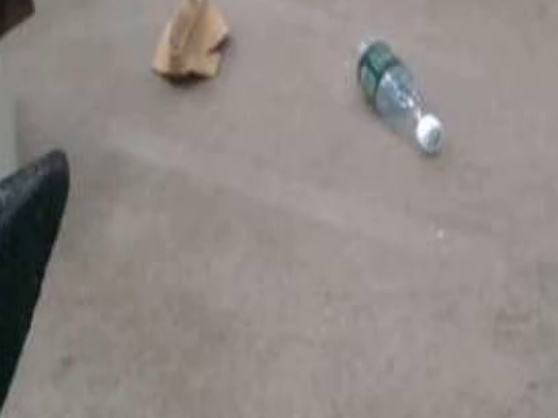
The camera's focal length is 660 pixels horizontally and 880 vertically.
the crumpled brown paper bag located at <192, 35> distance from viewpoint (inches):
37.2
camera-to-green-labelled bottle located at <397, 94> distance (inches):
32.7
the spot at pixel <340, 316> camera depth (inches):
22.9
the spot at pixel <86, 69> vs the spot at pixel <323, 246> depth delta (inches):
8.9
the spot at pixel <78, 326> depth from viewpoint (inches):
21.5
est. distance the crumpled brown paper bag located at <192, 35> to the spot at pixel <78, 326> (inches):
18.7
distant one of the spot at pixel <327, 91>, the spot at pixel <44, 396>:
spot at pixel <327, 91>
